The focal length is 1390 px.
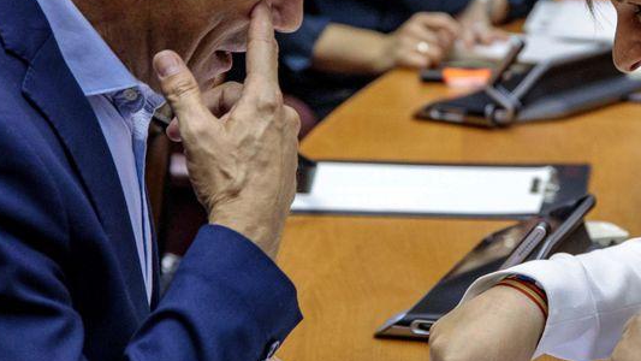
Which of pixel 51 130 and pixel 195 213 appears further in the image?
pixel 195 213

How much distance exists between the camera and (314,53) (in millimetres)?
2812

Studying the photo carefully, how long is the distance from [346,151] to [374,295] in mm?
575

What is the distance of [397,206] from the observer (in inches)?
78.0

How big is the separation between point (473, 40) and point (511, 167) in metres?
0.76

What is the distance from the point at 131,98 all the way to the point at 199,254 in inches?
7.2

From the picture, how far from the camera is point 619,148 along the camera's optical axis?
7.23 ft

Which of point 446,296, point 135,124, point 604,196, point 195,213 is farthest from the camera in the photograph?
point 195,213

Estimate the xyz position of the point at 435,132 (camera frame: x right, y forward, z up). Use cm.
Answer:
(19, 231, 8)

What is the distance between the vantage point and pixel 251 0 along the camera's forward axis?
1172mm

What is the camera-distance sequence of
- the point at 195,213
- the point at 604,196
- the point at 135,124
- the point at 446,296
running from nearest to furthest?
the point at 135,124 → the point at 446,296 → the point at 604,196 → the point at 195,213

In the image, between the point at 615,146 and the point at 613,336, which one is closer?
the point at 613,336

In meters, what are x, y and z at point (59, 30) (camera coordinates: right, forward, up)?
(-0.20, 1.11, 0.12)

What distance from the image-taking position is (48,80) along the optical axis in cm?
108

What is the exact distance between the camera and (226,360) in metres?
1.04

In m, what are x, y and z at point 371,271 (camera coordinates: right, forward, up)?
(0.06, 1.76, -0.11)

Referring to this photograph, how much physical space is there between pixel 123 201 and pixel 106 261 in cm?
7

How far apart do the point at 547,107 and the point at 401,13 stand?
26.9 inches

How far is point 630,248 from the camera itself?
1.47 metres

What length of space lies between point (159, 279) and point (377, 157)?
829mm

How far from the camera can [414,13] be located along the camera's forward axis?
9.76ft

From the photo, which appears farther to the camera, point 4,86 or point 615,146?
point 615,146

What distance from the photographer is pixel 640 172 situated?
210cm
